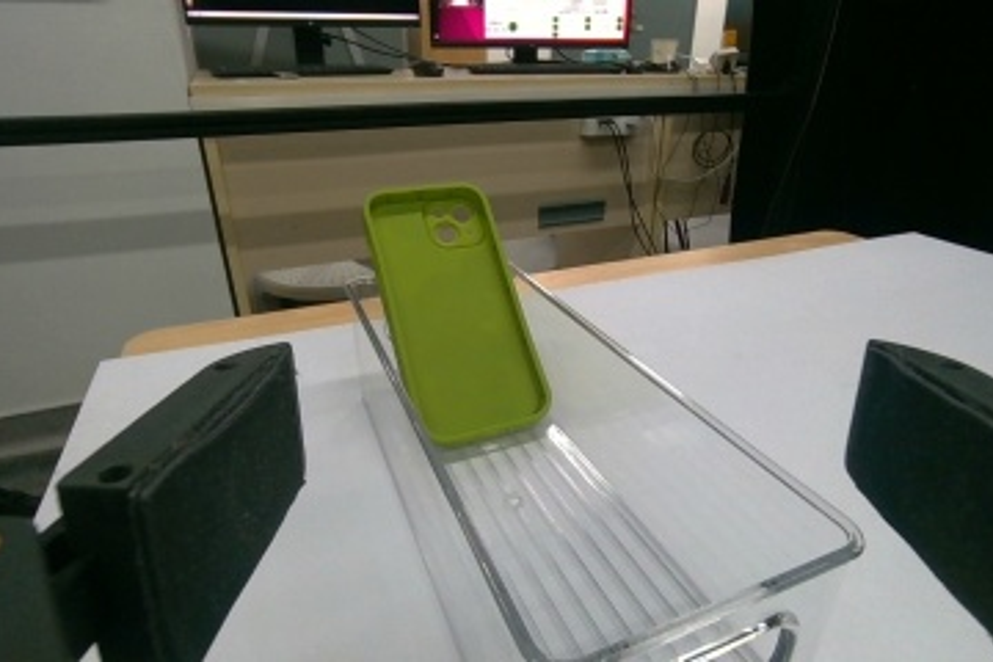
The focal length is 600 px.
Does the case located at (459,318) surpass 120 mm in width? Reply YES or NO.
NO
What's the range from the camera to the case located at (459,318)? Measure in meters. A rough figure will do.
0.34 m
